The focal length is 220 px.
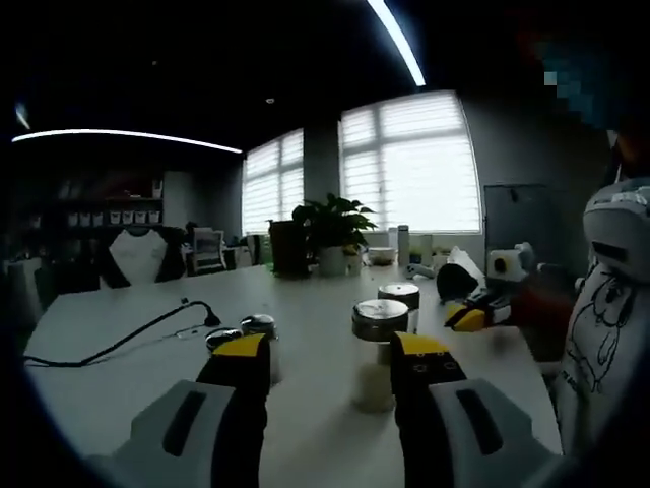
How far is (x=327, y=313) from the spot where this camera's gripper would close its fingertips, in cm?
39.7

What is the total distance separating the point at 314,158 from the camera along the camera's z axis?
3067 millimetres

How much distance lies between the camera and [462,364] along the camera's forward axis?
234 millimetres

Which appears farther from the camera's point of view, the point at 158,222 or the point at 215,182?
the point at 215,182

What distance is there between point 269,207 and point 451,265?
11.657 feet

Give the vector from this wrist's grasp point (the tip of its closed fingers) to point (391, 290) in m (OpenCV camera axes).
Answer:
(0.076, 0.009, 0.126)

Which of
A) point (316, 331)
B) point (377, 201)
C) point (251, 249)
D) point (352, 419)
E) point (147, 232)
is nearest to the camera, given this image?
point (352, 419)

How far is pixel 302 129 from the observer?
125.75 inches

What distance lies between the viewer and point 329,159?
2916 millimetres

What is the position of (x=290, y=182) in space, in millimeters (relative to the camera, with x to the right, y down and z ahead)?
(-674, -981, 3428)

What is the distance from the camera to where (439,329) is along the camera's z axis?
0.36m

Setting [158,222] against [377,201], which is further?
[158,222]

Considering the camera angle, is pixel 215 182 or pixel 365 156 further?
pixel 215 182

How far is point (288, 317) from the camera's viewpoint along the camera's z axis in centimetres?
47.5

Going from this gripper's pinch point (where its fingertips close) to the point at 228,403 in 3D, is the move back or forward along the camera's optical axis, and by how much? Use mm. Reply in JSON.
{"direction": "back", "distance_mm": 75}

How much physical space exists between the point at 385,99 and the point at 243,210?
3.41 meters

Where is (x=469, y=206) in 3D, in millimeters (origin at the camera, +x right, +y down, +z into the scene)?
(1523, -379, 1975)

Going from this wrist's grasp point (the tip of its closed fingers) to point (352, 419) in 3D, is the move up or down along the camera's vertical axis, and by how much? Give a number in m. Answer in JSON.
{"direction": "down", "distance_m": 0.139}

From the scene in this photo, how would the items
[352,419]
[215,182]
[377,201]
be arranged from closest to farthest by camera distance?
[352,419] < [377,201] < [215,182]

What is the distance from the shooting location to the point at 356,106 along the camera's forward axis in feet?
8.48

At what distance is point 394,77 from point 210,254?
11.467 feet

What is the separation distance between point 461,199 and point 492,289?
2171mm

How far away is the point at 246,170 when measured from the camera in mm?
4144

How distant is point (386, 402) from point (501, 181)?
97.04 inches

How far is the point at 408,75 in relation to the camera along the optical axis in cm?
205.1

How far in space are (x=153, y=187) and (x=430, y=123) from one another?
5430mm

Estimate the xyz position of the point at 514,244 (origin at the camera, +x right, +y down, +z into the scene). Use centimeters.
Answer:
(174.3, 3.0, 147.6)
